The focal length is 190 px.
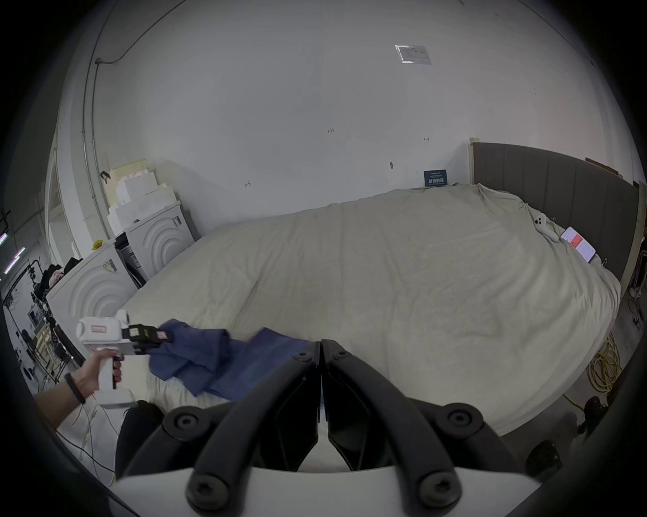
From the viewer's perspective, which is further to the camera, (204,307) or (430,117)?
(430,117)

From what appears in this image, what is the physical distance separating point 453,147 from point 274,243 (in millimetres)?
1309

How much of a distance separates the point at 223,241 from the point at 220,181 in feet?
1.89

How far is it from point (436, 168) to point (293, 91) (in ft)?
3.51

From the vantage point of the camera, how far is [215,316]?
451mm

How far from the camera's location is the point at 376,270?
479 millimetres

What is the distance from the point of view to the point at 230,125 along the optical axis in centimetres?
101.9

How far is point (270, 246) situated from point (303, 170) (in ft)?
2.20

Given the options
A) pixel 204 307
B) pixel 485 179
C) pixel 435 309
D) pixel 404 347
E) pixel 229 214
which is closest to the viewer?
pixel 404 347

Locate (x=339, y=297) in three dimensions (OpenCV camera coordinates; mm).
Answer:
(35, 87, 428)

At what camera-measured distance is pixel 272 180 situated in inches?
47.79

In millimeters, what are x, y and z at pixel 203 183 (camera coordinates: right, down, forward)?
(-940, -591, 1239)

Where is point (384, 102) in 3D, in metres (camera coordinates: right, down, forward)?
(0.378, -0.972, 0.894)

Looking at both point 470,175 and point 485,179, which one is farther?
point 470,175

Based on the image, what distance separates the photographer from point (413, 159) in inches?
41.60

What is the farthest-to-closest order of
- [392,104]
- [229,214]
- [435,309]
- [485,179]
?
1. [229,214]
2. [392,104]
3. [485,179]
4. [435,309]

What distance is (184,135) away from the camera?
1.03m

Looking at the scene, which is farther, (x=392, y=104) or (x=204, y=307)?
(x=392, y=104)

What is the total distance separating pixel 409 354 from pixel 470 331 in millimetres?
126

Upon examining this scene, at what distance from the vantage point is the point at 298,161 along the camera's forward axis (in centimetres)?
113.7

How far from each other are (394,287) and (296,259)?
0.33 meters

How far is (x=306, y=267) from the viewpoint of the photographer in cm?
56.3

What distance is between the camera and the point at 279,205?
1.30m
